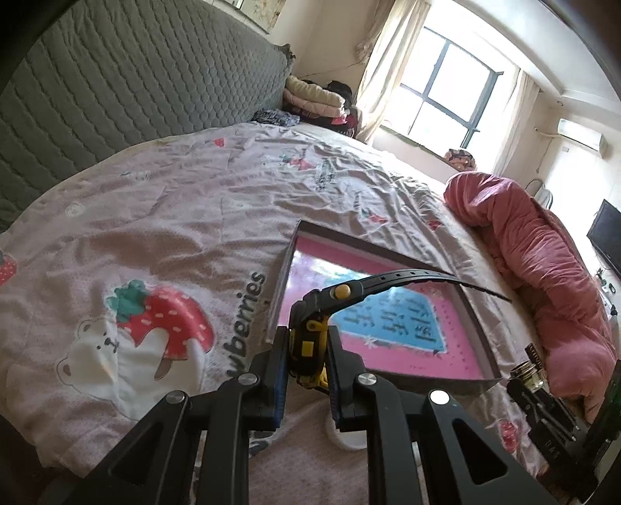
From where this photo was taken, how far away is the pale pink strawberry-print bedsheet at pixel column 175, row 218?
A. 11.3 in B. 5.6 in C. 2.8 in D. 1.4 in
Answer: A
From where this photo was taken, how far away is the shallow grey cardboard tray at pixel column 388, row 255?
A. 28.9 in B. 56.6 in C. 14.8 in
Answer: C
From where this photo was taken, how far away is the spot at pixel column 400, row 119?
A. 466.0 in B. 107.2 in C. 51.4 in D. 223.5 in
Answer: B
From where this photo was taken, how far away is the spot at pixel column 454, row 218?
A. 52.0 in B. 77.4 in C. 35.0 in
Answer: C
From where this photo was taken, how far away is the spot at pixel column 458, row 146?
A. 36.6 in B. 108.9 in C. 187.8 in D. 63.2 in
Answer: B
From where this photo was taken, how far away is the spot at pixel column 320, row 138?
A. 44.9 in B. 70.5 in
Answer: A
